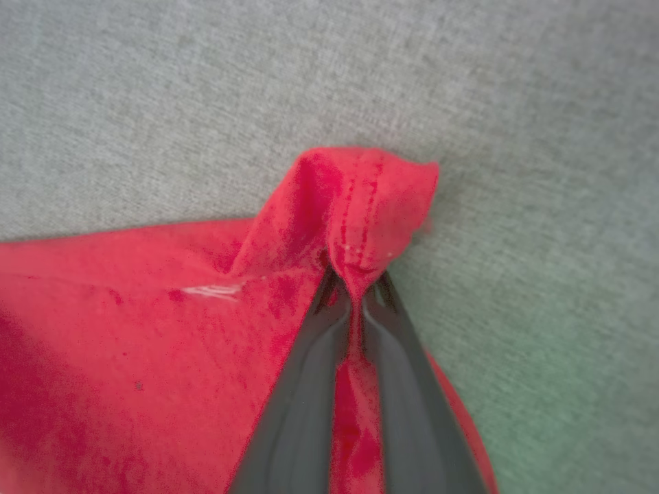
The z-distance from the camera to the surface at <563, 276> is 85 millimeters.
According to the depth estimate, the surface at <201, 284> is 105 millimeters from the camera.
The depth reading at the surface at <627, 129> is 75 millimeters.
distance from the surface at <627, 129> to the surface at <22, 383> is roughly 226 millimeters
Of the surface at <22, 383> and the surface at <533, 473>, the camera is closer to the surface at <533, 473>.
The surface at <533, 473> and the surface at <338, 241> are 97 millimeters apart.
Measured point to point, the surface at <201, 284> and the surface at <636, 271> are 123 millimeters apart.
